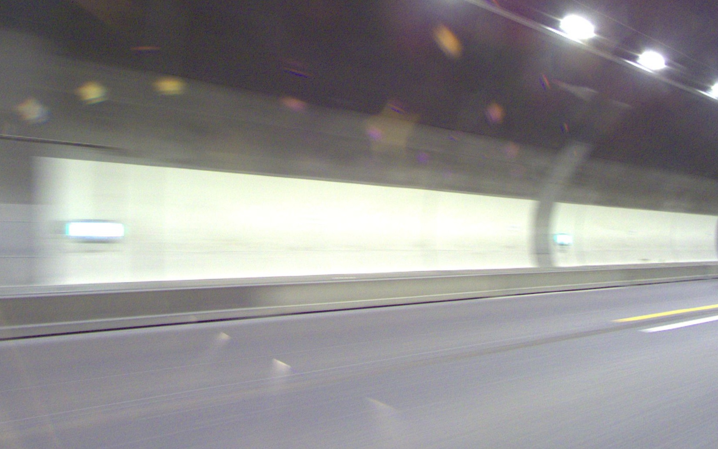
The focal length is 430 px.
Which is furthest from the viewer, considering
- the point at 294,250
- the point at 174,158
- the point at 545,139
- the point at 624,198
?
the point at 624,198

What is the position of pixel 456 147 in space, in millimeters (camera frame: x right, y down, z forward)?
(3548, -2692, 15837)

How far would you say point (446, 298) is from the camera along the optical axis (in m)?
9.58

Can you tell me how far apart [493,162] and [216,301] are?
13.3 meters

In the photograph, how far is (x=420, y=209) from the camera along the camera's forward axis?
16.3m

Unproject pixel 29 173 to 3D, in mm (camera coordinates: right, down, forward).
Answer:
(-7712, -1150, 9787)

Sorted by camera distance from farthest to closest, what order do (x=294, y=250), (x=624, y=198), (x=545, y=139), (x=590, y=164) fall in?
(x=624, y=198)
(x=590, y=164)
(x=545, y=139)
(x=294, y=250)

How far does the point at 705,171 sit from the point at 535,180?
1416cm

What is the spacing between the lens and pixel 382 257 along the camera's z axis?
50.1 feet

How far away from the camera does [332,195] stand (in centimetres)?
1417

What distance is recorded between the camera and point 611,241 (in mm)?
23558

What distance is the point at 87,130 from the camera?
1005 centimetres

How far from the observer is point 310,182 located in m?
13.6

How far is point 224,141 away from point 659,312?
35.9ft

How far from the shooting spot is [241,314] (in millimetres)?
7054

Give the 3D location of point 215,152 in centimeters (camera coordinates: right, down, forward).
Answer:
(-397, -190, 1175)

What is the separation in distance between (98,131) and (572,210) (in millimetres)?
20218

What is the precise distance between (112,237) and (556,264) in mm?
18592

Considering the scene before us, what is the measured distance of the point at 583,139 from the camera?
18.7 metres

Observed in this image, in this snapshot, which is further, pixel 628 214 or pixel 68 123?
pixel 628 214

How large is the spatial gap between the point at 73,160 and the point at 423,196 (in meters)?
11.2

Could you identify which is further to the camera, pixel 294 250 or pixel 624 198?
pixel 624 198

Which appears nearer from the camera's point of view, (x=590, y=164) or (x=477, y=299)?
(x=477, y=299)
